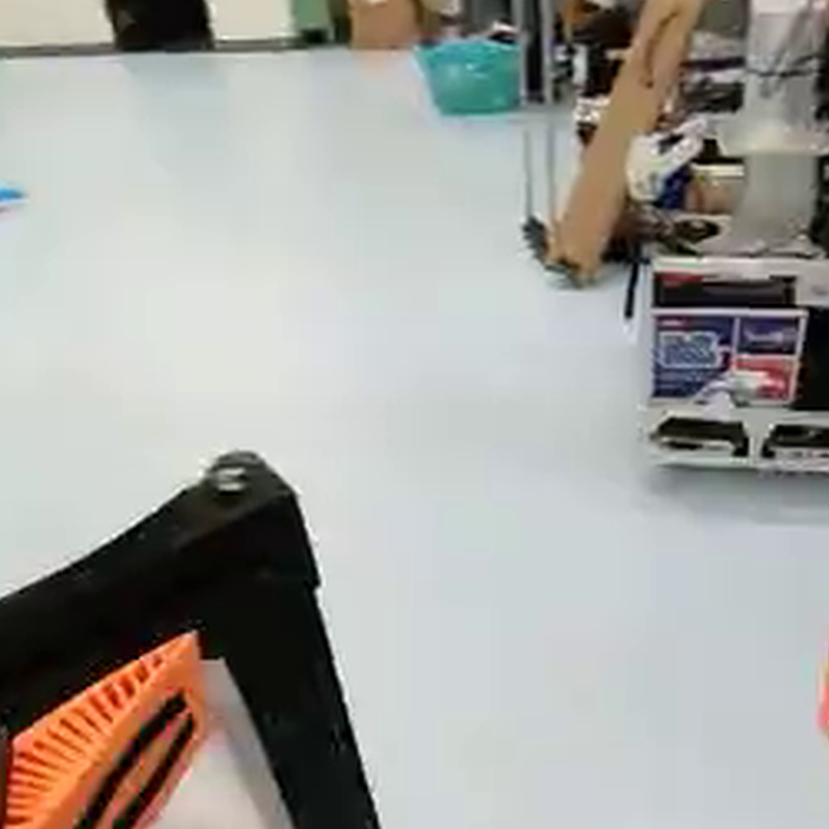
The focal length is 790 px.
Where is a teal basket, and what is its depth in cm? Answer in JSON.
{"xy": [472, 74], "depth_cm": 405.3}
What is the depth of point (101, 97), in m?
5.235
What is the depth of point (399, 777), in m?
1.039
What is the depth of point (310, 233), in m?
2.811
